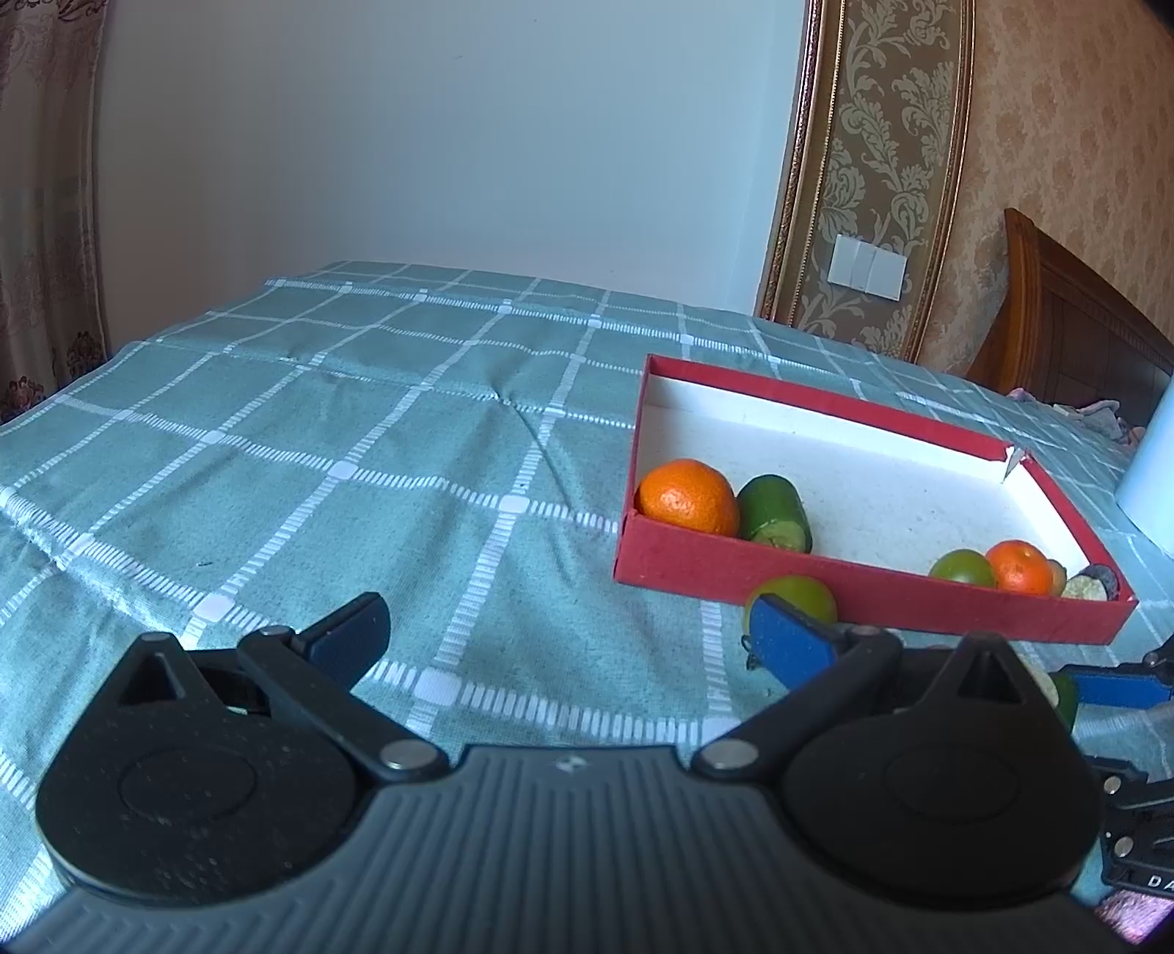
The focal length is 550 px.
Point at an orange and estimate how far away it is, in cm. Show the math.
Location: (690, 494)
Opposite edges: (640, 481), (736, 505)
Apparent span = √((736 - 640)² + (505 - 481)²) = 99 px
Real span ≈ 3.8 cm
Distance from the camera = focal length × real span / apparent span = 550 × 3.8 / 99 = 21.1 cm
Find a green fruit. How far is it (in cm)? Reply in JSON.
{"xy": [960, 564], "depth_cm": 19.8}
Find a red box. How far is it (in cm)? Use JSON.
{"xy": [923, 485], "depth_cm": 31.8}
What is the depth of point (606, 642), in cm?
18.3
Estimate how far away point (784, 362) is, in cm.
50.7
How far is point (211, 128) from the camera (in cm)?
64.0
